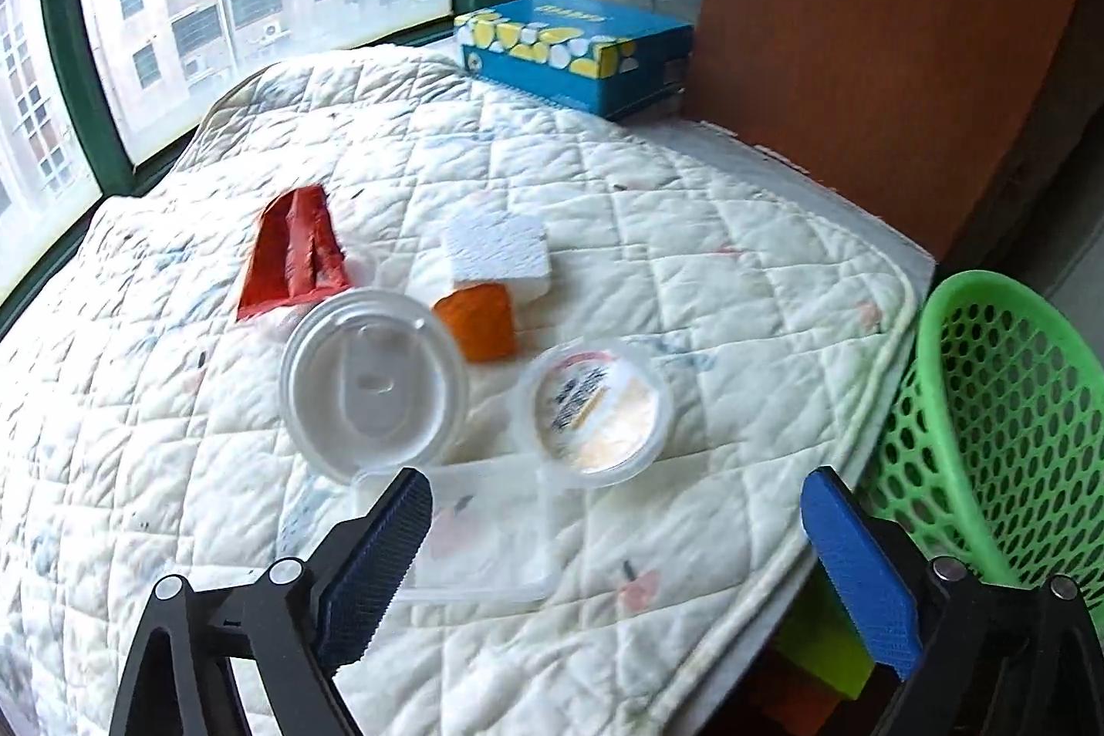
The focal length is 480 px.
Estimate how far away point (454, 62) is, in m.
0.477
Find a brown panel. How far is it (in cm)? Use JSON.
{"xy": [885, 10], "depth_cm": 25.3}
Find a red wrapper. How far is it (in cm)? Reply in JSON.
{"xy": [295, 257], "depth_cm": 24.0}
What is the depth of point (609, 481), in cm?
18.9
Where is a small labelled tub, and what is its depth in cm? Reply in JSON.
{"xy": [595, 411], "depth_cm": 21.3}
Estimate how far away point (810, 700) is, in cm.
32.5
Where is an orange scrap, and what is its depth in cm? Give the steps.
Pixel: (476, 322)
Edge pixels: (469, 286), (481, 364)
Size in pixels = √((481 - 469)² + (364 - 286)²) = 79 px
Physical size ≈ 4.2 cm
Distance = focal length × physical size / size in pixels = 480 × 4.2 / 79 = 25.5 cm
